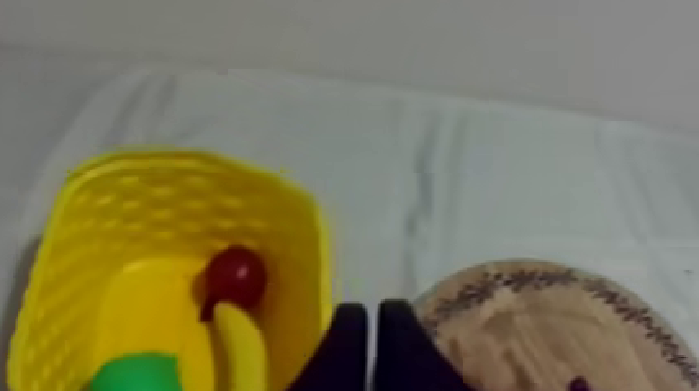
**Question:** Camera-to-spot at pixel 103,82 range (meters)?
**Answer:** 0.700 m

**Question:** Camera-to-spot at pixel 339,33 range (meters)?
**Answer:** 0.729 m

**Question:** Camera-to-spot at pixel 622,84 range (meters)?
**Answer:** 0.789 m

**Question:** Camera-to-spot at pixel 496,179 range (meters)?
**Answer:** 0.700 m

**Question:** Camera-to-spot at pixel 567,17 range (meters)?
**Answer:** 0.718 m

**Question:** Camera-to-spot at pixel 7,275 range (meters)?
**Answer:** 0.497 m

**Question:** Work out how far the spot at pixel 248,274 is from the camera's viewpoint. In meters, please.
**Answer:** 0.497 m

